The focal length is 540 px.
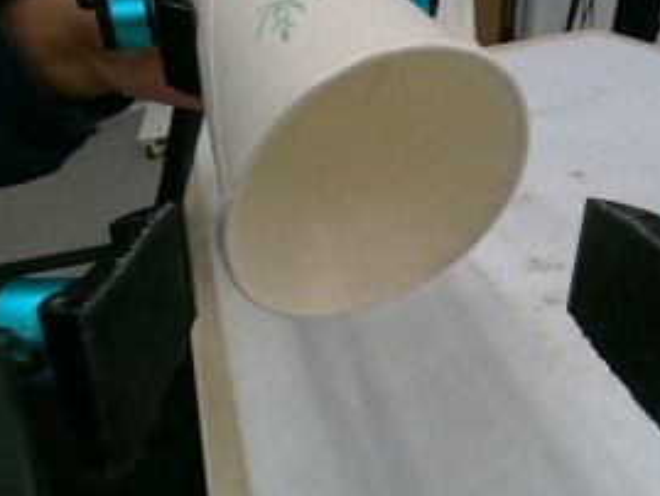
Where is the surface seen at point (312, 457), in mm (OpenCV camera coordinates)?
(-7, 83, 208)

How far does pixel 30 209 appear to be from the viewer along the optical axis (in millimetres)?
1868

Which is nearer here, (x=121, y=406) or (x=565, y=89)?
(x=121, y=406)

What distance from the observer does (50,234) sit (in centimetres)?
170.3

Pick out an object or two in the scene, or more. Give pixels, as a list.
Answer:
- cup (374, 178)

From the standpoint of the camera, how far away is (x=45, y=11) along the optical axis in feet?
0.866

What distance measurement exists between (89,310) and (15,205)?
7.054 ft

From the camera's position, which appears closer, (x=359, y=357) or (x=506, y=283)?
(x=359, y=357)

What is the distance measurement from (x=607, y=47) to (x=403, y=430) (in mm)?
573

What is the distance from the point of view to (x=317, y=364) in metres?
0.250

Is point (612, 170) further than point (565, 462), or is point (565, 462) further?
point (612, 170)

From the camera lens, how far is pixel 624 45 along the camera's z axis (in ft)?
1.986

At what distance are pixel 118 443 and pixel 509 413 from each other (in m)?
0.178

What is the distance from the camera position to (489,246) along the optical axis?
1.025 feet

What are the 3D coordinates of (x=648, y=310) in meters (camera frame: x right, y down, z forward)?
(0.051, 0.010, 0.084)

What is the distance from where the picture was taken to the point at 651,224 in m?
0.092

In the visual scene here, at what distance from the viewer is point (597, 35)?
2.119 ft

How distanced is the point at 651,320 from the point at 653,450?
0.146m
